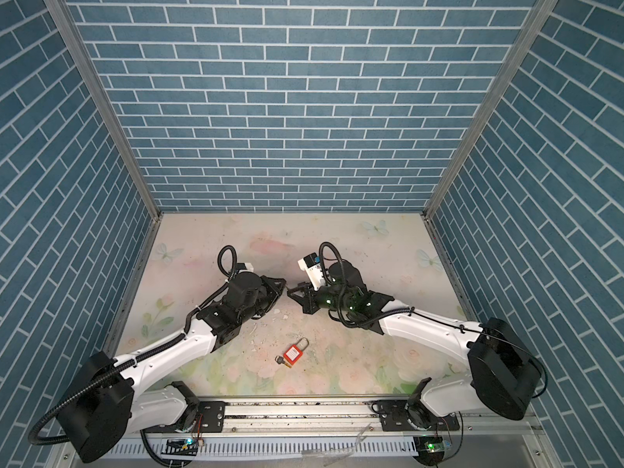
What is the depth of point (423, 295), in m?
0.993
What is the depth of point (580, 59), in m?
0.643
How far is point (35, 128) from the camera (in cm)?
65.5
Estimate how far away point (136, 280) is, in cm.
107.0
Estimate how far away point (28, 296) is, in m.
0.636
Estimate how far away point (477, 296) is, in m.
0.986
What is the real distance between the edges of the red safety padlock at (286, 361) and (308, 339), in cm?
9.4
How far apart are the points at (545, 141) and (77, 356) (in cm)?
135.5
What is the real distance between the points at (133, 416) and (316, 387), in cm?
48.9
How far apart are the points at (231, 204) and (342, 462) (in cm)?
95.3
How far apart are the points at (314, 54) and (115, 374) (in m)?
0.876
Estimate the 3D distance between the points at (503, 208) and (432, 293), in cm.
34.7
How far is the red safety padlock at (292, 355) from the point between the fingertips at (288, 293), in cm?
19.1
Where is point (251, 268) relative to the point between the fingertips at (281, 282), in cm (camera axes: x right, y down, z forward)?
-8.2, -4.1, -3.4
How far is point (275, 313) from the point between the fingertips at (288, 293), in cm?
16.6
